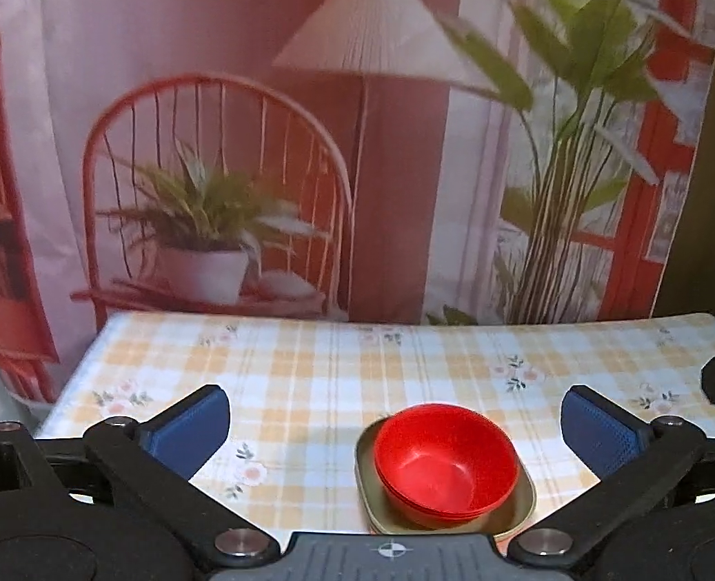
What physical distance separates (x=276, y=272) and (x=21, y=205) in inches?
17.77

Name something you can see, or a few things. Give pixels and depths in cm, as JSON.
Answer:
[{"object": "olive plate", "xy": [519, 513], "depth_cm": 40.4}, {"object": "tabletop", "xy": [335, 375], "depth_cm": 60.8}]

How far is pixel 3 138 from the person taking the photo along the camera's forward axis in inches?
25.59

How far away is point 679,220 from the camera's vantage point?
2.313 ft

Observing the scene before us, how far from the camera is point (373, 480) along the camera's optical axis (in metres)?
0.40

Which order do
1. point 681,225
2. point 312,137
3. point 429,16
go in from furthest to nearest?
point 681,225 > point 312,137 > point 429,16

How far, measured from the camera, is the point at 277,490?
454mm

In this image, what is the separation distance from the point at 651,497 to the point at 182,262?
760 millimetres

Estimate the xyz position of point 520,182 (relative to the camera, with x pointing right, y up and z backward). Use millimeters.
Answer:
(227, 150, -684)

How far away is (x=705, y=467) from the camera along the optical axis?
79 mm

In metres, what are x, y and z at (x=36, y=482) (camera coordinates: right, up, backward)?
(-0.053, -0.032, -0.068)

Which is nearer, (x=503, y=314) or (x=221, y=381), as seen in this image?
(x=221, y=381)

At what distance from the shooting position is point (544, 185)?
2.242 ft

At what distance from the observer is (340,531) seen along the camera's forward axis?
1.372 ft

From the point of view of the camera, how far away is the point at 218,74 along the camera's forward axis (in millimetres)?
614

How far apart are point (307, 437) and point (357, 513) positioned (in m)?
0.11

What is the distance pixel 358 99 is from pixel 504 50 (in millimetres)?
200
